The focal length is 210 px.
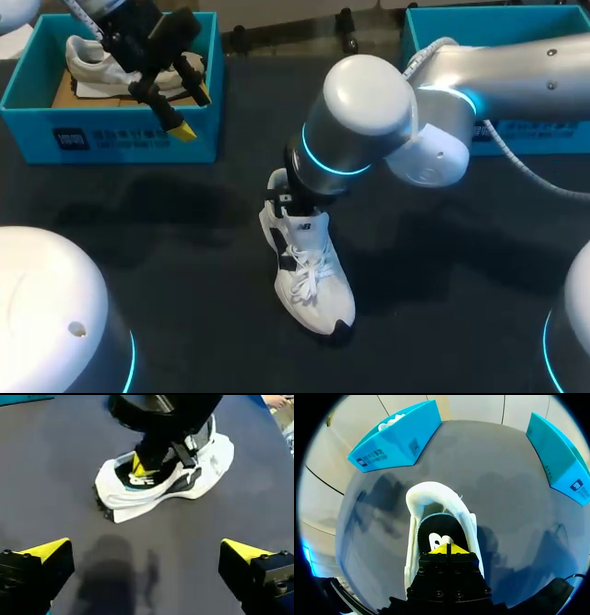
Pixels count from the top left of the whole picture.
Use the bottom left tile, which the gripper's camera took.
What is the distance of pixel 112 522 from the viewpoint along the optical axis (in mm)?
366

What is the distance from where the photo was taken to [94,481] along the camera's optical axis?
38.3 centimetres

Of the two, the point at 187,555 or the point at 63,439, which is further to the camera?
the point at 63,439

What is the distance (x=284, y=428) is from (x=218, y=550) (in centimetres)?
192.3

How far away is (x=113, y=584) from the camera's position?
334 mm

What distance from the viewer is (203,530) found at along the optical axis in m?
0.386

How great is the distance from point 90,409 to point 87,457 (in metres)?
0.132

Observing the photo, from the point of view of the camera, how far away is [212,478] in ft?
1.246

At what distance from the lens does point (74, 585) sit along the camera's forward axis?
1.059ft

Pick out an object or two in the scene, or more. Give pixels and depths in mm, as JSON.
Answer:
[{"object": "shoe", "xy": [203, 474], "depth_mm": 363}]

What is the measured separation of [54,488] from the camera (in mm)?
367

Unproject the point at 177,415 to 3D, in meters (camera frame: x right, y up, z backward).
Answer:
(0.032, 0.091, -0.196)

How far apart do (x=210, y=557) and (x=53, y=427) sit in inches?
16.62

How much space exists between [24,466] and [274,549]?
0.560 metres

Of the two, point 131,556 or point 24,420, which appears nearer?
point 131,556

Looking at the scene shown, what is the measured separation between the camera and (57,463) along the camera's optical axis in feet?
1.255

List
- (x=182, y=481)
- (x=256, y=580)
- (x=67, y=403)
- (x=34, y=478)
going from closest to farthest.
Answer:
(x=256, y=580), (x=182, y=481), (x=34, y=478), (x=67, y=403)

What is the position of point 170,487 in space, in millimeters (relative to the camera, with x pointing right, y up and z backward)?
(38, 27, -335)
